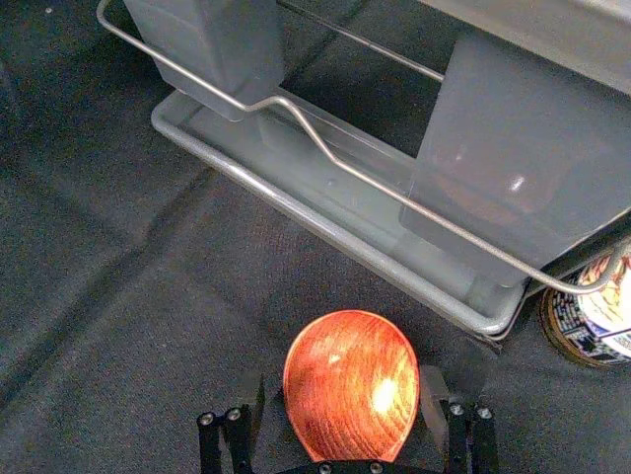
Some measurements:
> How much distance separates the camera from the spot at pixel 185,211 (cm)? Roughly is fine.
23 centimeters
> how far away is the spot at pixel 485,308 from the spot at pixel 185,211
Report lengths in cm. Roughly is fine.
17 centimeters
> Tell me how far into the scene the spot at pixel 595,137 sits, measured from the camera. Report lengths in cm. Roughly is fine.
9 centimeters
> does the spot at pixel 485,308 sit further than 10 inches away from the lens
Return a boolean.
False
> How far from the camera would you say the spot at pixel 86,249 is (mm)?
223 millimeters
